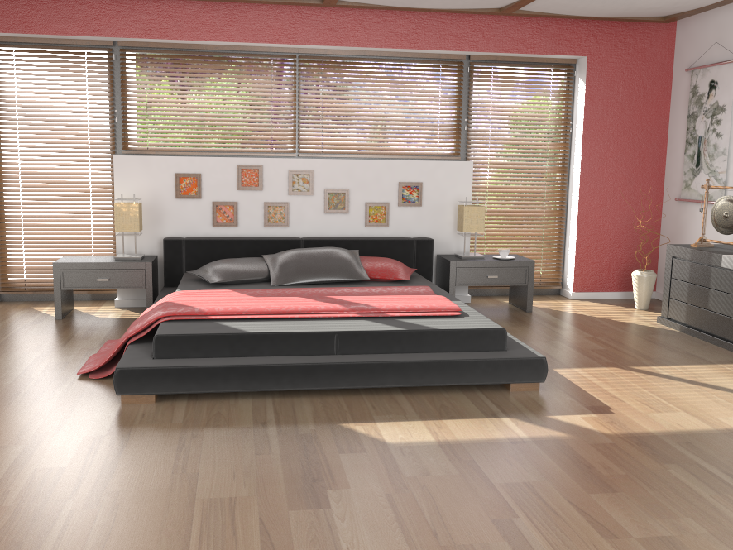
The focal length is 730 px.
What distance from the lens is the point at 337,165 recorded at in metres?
5.95

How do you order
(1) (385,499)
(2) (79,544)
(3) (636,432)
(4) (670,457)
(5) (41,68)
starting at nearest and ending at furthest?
1. (2) (79,544)
2. (1) (385,499)
3. (4) (670,457)
4. (3) (636,432)
5. (5) (41,68)

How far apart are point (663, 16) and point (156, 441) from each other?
5233 mm

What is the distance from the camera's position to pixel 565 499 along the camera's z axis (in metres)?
2.64

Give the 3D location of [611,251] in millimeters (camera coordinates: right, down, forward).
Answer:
(2185, -207, 6589)

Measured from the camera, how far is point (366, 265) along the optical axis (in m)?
5.46

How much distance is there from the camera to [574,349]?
15.7 ft

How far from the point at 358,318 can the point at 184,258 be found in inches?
83.0

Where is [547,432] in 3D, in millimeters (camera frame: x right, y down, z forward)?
(805, 701, 3294)

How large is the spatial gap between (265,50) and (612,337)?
3.50 metres

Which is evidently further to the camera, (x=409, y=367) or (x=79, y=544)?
(x=409, y=367)

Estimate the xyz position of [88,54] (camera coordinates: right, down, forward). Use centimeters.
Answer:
(-220, -175, 575)

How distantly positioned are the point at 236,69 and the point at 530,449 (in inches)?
165

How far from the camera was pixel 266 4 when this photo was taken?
227 inches

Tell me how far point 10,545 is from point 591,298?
5401mm

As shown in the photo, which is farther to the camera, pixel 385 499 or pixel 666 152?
pixel 666 152

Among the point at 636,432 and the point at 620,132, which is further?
the point at 620,132

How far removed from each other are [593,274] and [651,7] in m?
2.30

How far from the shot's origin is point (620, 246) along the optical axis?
659 centimetres

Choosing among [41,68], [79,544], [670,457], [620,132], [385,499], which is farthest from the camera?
[620,132]

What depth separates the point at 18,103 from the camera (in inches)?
228

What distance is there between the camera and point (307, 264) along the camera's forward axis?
17.2 ft

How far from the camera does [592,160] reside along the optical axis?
6.43m
